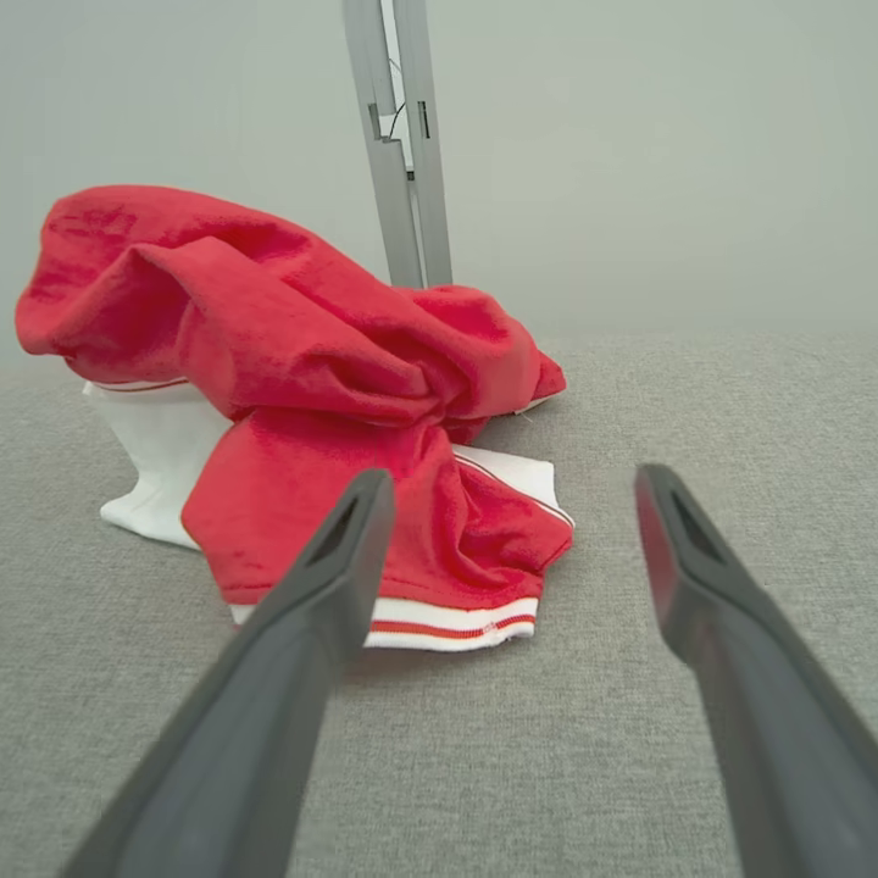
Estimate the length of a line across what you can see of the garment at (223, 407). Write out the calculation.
Actual size ~ 21.7 cm
Endpoints: (16, 331), (572, 535)
Size in pixels = sqrt((572 - 16)**2 + (535 - 331)**2) = 592 px
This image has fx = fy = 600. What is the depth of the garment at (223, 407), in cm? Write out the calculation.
Depth = focal length * actual size / size in pixels = 600 * 21.7 / 592 = 22.0 cm
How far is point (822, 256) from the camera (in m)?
0.67
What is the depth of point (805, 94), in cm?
58.6
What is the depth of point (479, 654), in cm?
21.5
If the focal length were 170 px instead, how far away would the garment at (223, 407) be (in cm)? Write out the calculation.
Depth = focal length * actual size / size in pixels = 170 * 21.7 / 592 = 6.2 cm
